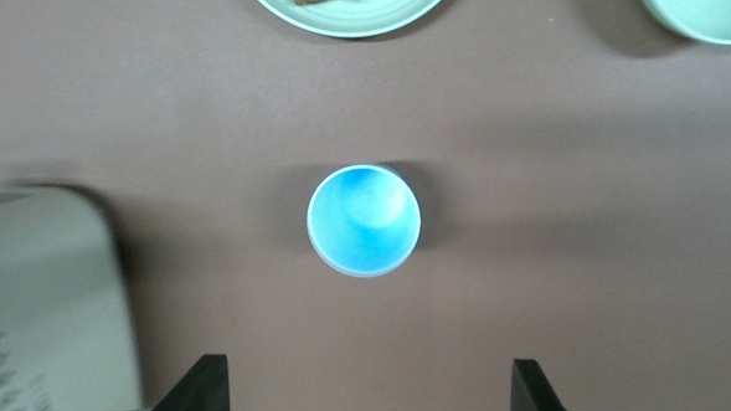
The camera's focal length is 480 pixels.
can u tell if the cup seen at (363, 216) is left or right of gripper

left

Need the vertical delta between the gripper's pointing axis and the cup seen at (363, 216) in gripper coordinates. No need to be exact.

up by 1 inch

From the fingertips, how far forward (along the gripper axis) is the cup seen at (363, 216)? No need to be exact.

10 inches

